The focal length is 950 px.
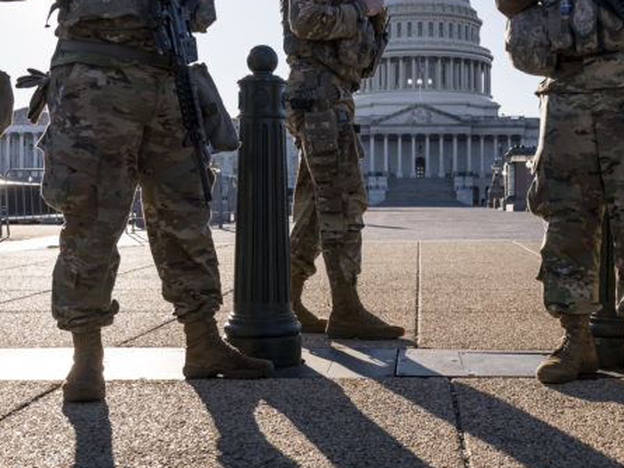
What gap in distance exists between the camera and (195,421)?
3.18 m

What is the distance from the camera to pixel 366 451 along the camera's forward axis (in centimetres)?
272

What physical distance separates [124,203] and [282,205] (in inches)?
31.9

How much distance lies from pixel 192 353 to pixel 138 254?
8.84m

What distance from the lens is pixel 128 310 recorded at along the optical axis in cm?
643

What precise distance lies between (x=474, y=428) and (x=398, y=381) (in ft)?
2.70

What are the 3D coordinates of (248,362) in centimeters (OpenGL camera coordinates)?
(-25, -52, -397)

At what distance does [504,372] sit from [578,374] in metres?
0.31

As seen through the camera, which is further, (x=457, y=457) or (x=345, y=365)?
(x=345, y=365)

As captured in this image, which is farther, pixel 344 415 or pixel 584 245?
pixel 584 245

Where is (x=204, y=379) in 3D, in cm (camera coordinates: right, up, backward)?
(-43, -59, -398)

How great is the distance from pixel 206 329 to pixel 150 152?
0.76 meters

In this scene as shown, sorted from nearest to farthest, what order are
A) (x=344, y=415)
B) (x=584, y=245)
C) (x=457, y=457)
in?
(x=457, y=457)
(x=344, y=415)
(x=584, y=245)

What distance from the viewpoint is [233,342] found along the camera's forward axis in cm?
435

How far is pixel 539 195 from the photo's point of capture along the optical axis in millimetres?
3884

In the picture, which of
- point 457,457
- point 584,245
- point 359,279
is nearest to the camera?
point 457,457

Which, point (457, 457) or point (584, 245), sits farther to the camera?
point (584, 245)

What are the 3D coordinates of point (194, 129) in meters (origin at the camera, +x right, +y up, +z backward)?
(-0.46, 0.42, -3.89)

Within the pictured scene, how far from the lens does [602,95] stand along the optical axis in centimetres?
377

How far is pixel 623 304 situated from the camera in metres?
3.73

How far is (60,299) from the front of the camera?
12.4 ft

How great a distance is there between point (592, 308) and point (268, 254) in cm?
149

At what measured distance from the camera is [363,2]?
5296 millimetres
